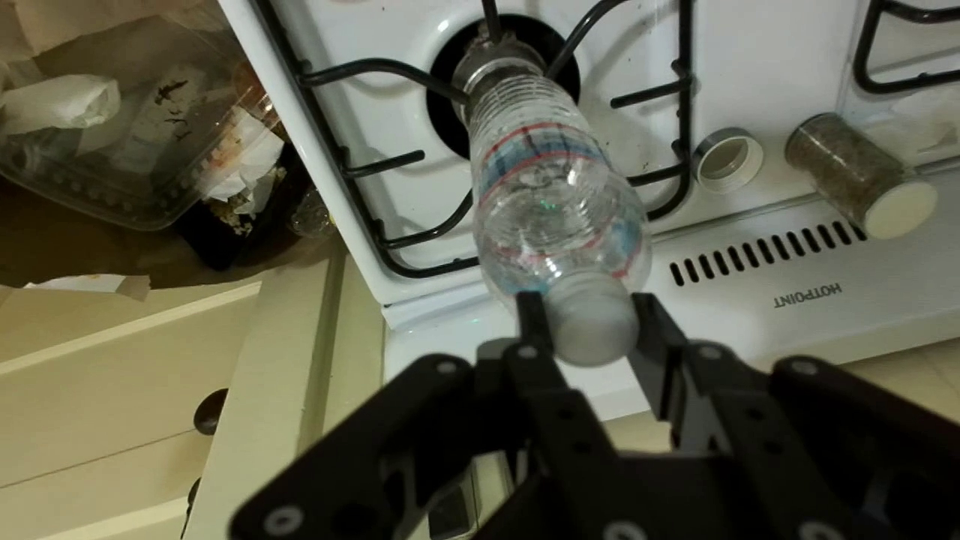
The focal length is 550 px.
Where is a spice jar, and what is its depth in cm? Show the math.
Pixel: (859, 176)
Opposite edges: (793, 131), (919, 225)
Size in pixels = sqrt((919 - 793)**2 + (225 - 131)**2) = 157 px
True size ~ 9.7 cm
Depth = focal length * true size / size in pixels = 550 * 9.7 / 157 = 34.0 cm
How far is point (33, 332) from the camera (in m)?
1.044
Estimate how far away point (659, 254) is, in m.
0.414
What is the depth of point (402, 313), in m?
0.444
